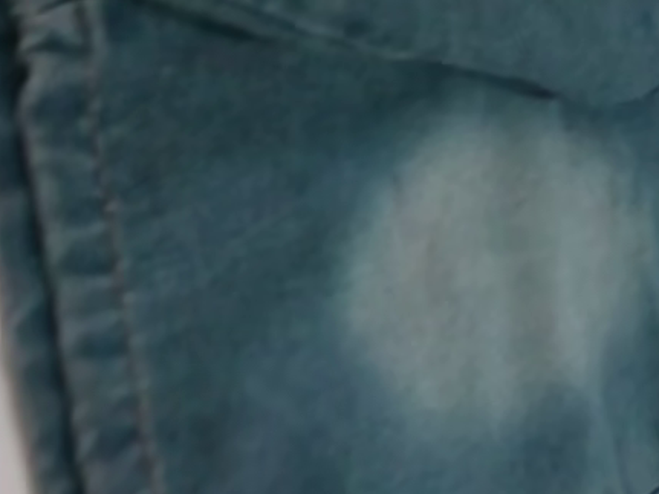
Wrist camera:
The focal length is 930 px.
Ranking the point at (346, 121) and the stitched hem seen at (66, 378) by distance from the camera, which comes out farther?
a. the stitched hem seen at (66, 378)
b. the point at (346, 121)

b

Can you tell how far the point at (249, 94) is from the camera?
a. 40.7 cm
b. 22.6 cm
c. 6.9 cm
d. 12.5 cm

b

Looking at this photo, what's the depth of the point at (227, 89)?
a. 22.1 cm
b. 38.2 cm

a

